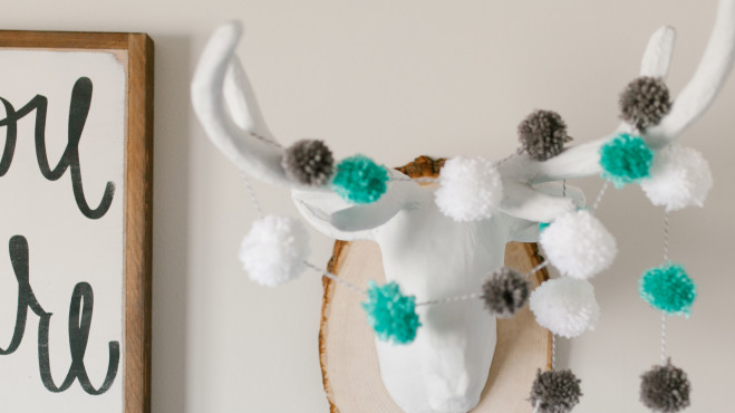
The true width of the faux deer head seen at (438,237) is 38.3 cm.
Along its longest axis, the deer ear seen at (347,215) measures 8.4 cm.
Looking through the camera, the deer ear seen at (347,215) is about 74.5 cm away.
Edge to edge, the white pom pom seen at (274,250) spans 5.7 cm.
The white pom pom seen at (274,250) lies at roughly 71.9 cm from the camera.
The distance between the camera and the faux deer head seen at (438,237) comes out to 79.5 cm.
